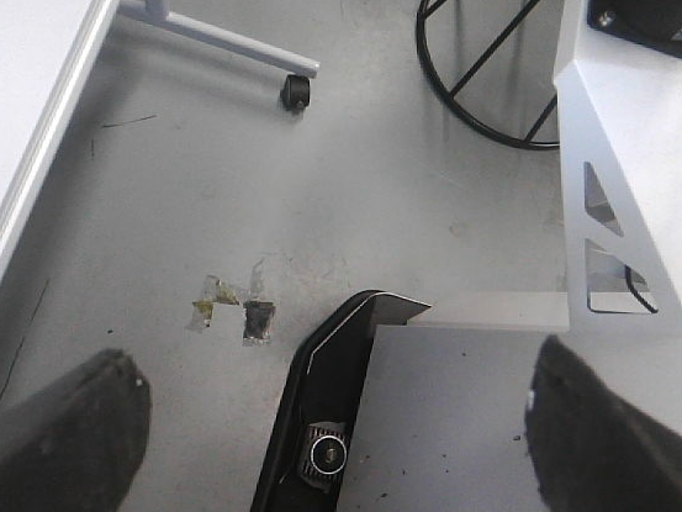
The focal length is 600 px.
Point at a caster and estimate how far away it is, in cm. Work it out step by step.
Position in the image: (297, 93)
Edge pixels: (292, 111), (298, 75)
Size in pixels = √((298 - 292)² + (111 - 75)²) = 36 px
True size ≈ 6.1 cm
Depth = focal length · true size / size in pixels = 600 · 6.1 / 36 = 101.7 cm
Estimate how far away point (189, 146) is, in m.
1.045
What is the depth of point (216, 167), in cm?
104.9
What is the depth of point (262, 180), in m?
1.064
